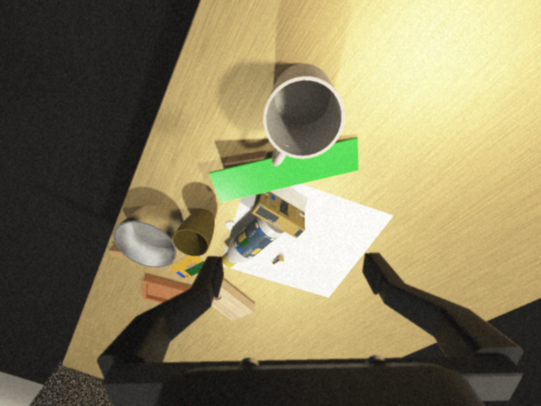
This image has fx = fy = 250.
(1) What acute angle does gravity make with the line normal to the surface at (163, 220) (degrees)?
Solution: 85
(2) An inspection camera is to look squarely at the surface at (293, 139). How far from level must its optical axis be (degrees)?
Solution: 0
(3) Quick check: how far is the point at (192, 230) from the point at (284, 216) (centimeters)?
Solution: 15.1
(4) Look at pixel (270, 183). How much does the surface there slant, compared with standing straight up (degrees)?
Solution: 79
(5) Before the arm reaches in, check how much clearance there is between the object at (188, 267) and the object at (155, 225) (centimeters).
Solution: 3.5
